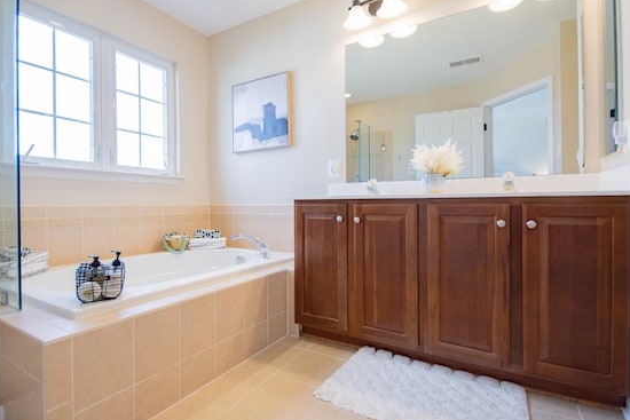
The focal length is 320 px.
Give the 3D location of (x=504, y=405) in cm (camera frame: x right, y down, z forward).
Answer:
(76, 79, 133)

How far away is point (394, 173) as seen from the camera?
211 centimetres

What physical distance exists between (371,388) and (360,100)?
1750 mm

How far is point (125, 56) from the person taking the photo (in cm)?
235

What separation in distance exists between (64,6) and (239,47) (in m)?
1.23

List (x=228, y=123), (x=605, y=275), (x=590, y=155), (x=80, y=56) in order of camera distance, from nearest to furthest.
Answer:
1. (x=605, y=275)
2. (x=590, y=155)
3. (x=80, y=56)
4. (x=228, y=123)

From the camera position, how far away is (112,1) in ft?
7.18

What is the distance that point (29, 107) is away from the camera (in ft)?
6.03

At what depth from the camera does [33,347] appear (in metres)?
0.97

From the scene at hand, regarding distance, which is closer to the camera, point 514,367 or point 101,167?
point 514,367

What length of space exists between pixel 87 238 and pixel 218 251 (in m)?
0.90

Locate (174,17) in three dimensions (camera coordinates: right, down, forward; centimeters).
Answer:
(-118, -162, 260)

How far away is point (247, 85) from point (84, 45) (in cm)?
116

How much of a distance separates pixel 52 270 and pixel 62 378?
1060mm

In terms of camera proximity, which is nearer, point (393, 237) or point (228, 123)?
point (393, 237)

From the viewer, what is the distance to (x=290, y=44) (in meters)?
2.47

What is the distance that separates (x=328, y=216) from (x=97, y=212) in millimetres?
1591

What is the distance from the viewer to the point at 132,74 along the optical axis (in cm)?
240

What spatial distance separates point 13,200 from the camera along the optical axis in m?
1.29

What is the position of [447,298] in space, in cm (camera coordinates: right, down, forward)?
(61, 41, 151)

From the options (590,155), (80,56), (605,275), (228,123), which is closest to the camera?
(605,275)

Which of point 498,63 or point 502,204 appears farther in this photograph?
point 498,63

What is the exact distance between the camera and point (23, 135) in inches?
71.3
